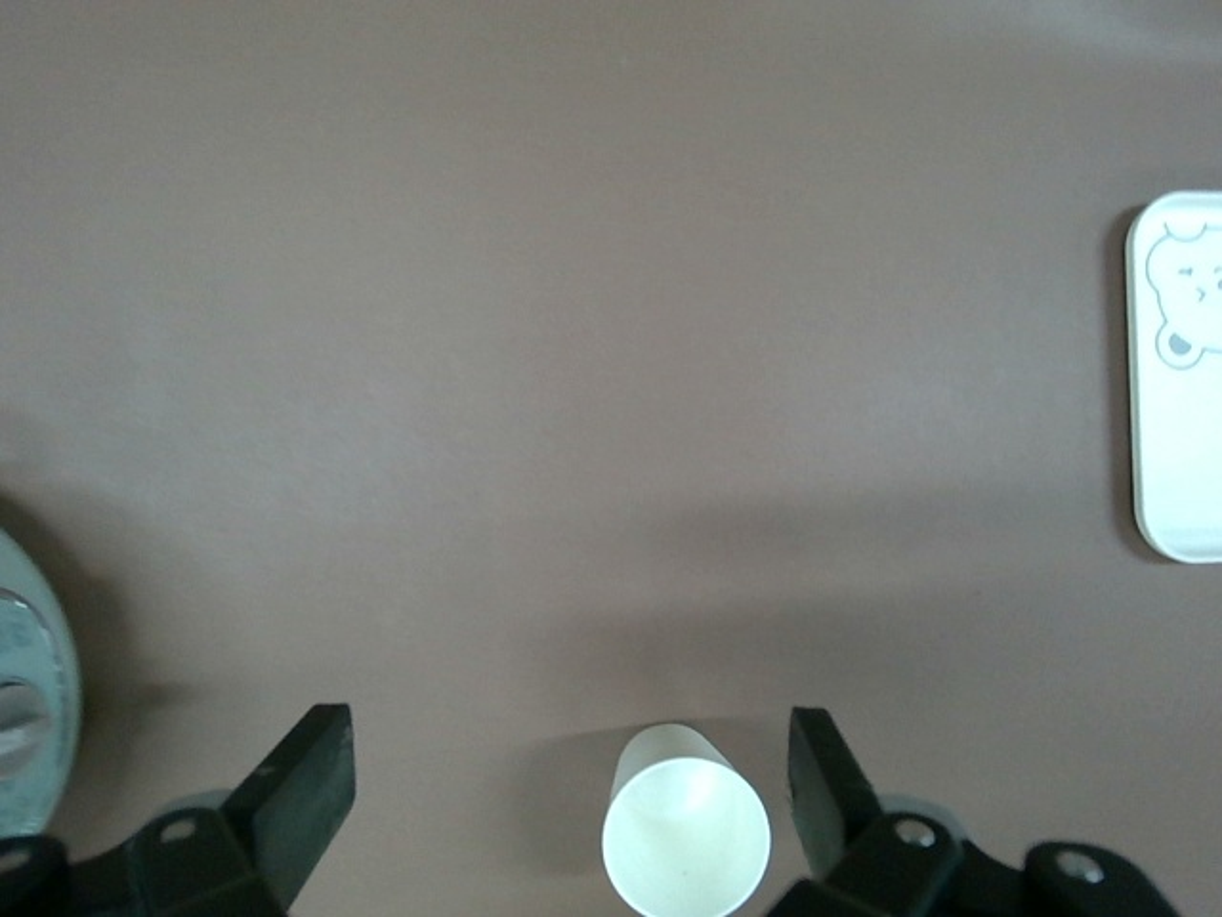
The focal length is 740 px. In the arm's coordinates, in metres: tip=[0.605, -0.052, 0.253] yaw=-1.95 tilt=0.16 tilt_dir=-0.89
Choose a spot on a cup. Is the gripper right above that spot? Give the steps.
Cup: at (673, 797)
Where the gripper would land: (563, 603)
Gap right in the picture ≈ 0.058 m
Gap up in the picture ≈ -0.105 m
Picture right, in the arm's axes = (cos(yaw), sin(yaw)) = (cos(-1.95), sin(-1.95)) = (-0.370, -0.929)
Picture up, in the arm's axes = (-sin(yaw), cos(yaw)) = (0.929, -0.370)
Move = gap right · picture right + gap up · picture up = 0.058 · (-0.370, -0.929) + (-0.105) · (0.929, -0.370) = (-0.119, -0.015) m
Target = tip + move = (0.605, -0.052) + (-0.119, -0.015) = (0.486, -0.067) m
Distance to move = √((-0.119)² + (-0.015)²) = 0.120 m
Lined up (within 0.02 m)? 0.120 ≥ 0.02, so no
